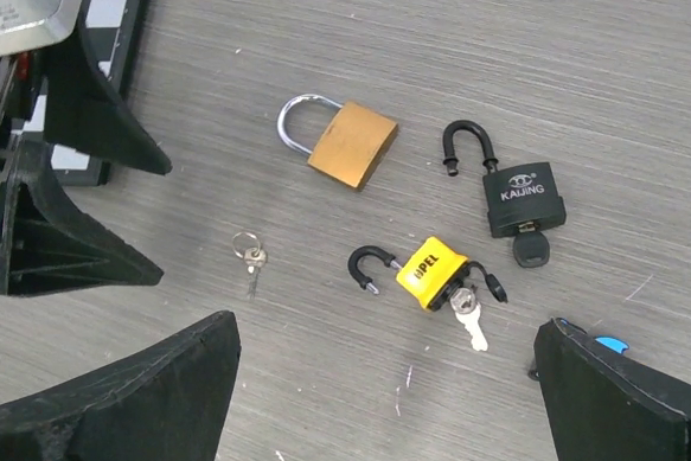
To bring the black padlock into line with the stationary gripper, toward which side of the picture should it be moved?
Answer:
Left.
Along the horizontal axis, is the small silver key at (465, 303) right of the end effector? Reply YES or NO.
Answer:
YES.
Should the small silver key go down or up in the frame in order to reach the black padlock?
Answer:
Up.
